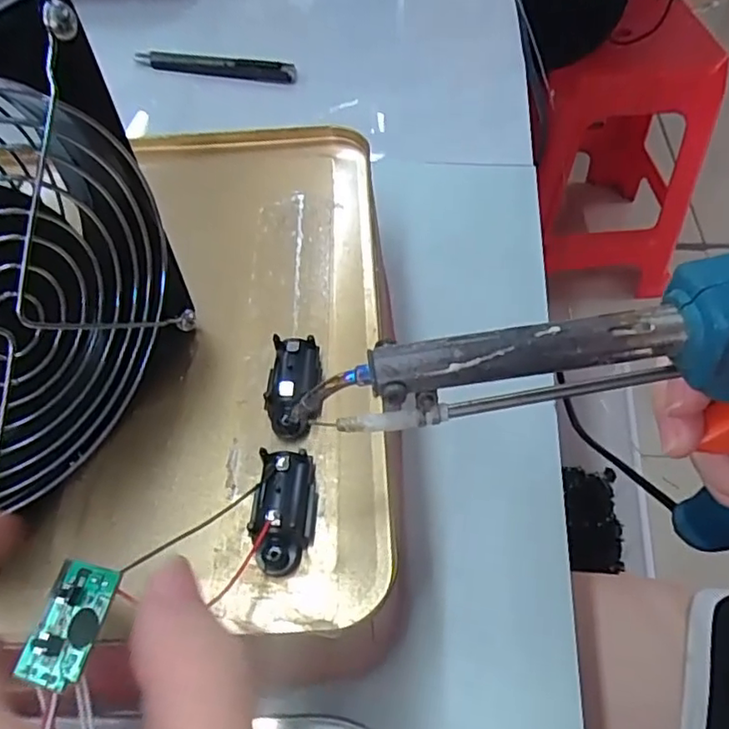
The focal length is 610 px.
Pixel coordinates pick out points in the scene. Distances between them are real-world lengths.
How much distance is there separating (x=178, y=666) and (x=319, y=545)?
69 mm

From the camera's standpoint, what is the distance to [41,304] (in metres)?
0.164

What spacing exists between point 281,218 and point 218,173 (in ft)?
0.155

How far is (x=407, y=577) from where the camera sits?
22.9 cm

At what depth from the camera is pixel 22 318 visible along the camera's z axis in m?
0.160

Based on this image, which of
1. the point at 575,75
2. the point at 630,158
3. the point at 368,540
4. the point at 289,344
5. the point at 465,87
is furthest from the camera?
the point at 630,158

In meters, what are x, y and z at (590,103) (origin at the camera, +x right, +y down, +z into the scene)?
(0.380, -0.439, 1.032)

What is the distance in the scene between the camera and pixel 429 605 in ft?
0.743

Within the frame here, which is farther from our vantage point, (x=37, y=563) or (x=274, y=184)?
(x=274, y=184)

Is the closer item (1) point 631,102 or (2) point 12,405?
(2) point 12,405

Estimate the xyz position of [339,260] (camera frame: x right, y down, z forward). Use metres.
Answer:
(-0.010, -0.043, 0.255)

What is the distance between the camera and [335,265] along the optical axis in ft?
0.832

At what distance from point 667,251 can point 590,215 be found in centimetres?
31.6

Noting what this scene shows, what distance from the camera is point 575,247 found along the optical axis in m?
1.231

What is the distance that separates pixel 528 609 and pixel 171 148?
26.1 cm

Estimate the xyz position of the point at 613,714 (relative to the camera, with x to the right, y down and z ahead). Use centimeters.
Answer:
(14.7, 20.7, 36.2)

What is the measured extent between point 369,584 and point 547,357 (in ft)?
0.265

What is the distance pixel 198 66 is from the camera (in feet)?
1.519

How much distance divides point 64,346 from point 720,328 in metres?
0.172

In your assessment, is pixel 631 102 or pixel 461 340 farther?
pixel 631 102

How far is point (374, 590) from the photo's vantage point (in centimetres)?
17.3

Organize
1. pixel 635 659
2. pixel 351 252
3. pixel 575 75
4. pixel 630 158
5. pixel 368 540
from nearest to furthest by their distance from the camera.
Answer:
pixel 368 540
pixel 351 252
pixel 635 659
pixel 575 75
pixel 630 158

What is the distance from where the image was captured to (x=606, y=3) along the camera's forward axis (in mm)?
937
